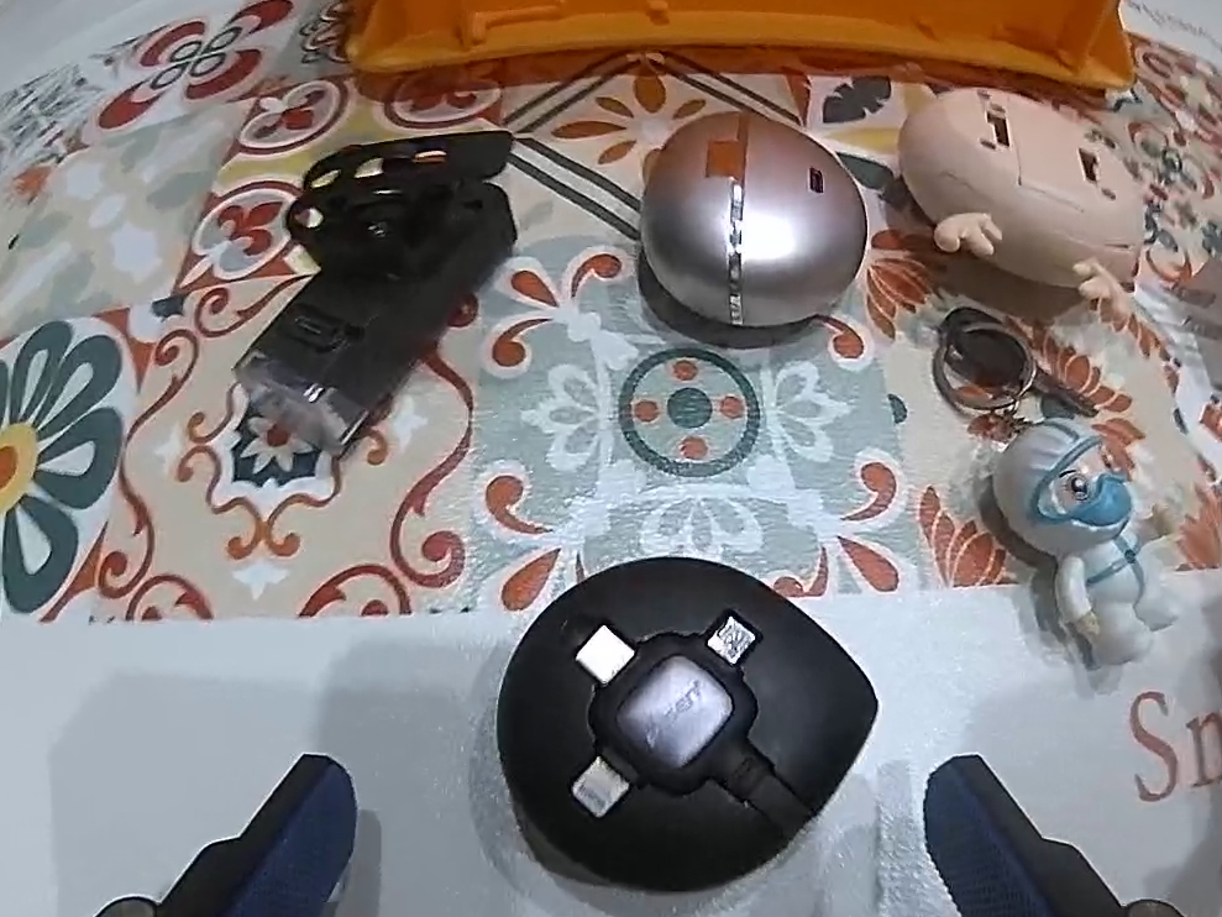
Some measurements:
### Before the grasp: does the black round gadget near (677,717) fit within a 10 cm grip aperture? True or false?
True

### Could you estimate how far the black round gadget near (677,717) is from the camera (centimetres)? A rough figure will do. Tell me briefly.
Approximately 11 cm.

